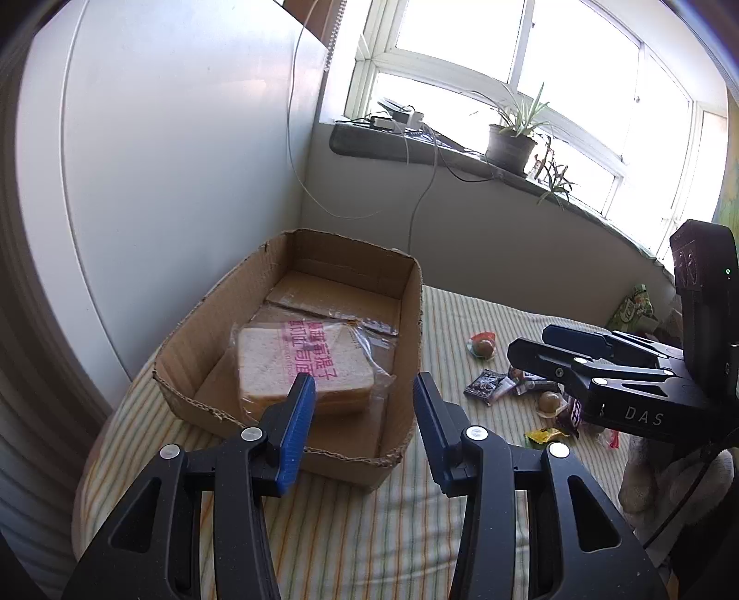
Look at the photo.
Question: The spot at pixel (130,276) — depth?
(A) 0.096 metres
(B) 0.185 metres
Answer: B

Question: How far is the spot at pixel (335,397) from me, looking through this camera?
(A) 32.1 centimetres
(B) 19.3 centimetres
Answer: B

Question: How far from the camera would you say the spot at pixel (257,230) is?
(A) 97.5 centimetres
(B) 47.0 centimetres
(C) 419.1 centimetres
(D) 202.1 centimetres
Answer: B

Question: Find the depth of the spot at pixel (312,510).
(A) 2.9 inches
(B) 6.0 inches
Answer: B

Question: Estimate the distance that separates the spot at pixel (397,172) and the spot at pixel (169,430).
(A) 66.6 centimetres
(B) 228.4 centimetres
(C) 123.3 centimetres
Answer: A

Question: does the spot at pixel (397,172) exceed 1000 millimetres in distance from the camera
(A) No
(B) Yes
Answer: A

